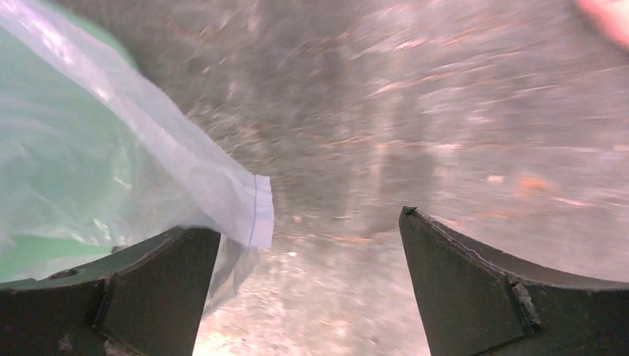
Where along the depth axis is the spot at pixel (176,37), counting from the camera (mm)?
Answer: 198mm
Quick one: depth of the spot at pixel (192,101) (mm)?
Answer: 202mm
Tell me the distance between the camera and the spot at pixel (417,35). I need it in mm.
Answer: 186mm
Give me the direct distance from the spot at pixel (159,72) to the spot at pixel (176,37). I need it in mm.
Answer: 24mm
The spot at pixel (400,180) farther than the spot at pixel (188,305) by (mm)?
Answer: 85mm
